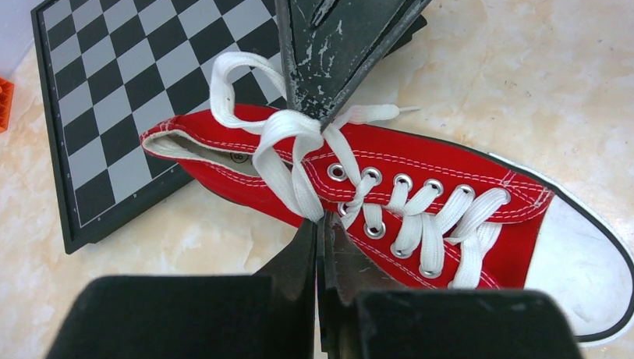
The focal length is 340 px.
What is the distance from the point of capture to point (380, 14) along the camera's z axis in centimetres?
10.6

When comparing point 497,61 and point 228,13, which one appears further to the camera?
point 228,13

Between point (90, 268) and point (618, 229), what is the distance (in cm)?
36.4

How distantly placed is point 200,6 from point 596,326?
35.3 cm

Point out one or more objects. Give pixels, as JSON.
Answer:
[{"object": "white laces", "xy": [287, 158]}]

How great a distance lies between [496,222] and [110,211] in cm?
26.6

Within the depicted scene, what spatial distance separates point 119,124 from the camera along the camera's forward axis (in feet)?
0.94

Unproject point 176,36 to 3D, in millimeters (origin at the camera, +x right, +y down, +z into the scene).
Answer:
(-125, -128, 300)

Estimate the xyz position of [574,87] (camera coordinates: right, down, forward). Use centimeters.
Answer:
(16.0, -5.7, 20.4)

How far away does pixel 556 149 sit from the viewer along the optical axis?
7.76 inches

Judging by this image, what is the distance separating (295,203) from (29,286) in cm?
28.6

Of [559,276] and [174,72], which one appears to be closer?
[559,276]

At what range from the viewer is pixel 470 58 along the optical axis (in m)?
0.23

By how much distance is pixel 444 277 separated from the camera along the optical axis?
0.15 meters

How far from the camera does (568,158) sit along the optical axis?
0.19 metres

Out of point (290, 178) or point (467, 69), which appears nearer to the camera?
point (290, 178)

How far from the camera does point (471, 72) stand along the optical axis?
228mm

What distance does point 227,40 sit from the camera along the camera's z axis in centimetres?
27.9
